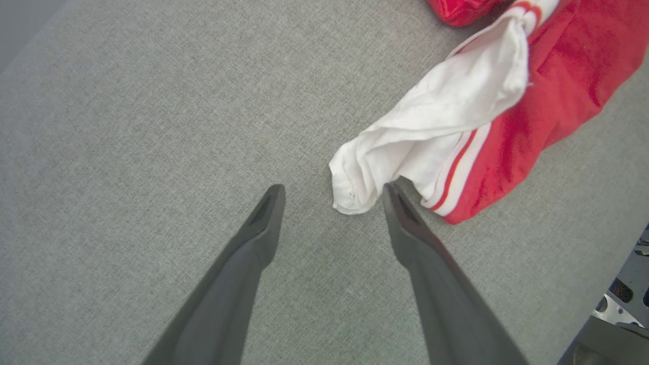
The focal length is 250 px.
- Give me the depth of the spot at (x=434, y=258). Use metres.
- approx. 0.067 metres
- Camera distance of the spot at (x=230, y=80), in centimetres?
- approx. 16.5 centimetres
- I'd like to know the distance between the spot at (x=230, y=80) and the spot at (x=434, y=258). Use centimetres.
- approx. 16.0 centimetres
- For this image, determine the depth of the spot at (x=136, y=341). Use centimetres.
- approx. 14.7 centimetres
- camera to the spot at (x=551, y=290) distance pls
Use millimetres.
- approx. 158 millimetres
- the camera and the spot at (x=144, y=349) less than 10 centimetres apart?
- no
